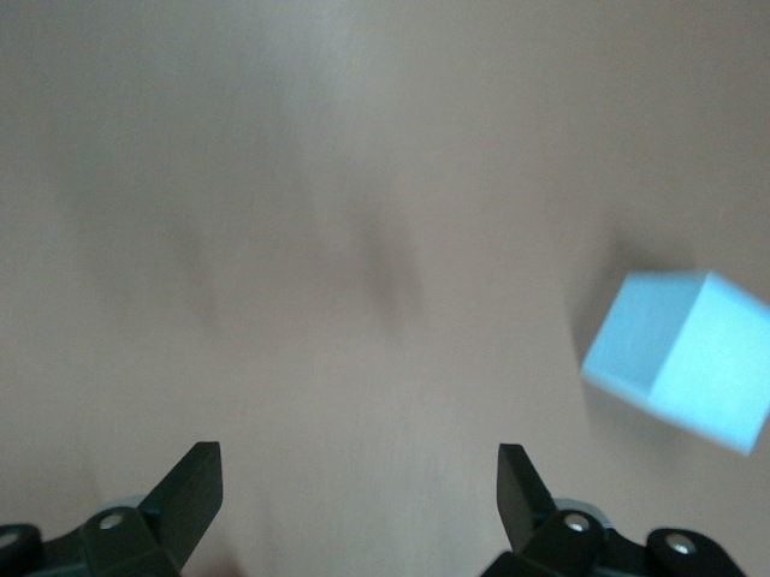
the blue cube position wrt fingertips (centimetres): right 14.3, then up 3.3, then forward 4.9
